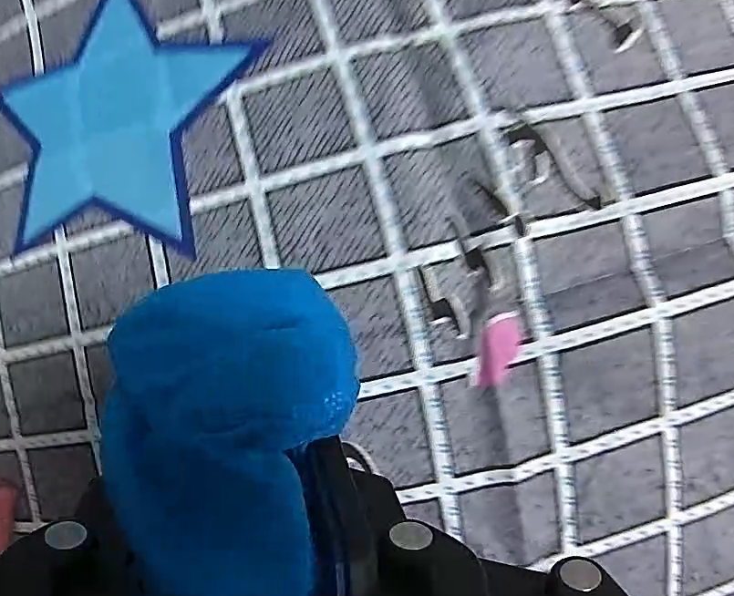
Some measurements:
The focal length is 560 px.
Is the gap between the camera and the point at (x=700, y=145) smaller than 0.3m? Yes.
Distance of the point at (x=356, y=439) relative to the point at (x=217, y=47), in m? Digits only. 0.155
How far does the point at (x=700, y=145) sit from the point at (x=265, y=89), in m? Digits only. 0.165
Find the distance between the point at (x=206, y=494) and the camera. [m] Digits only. 0.092
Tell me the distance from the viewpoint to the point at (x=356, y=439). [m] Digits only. 0.188
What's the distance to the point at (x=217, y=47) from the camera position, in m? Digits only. 0.198
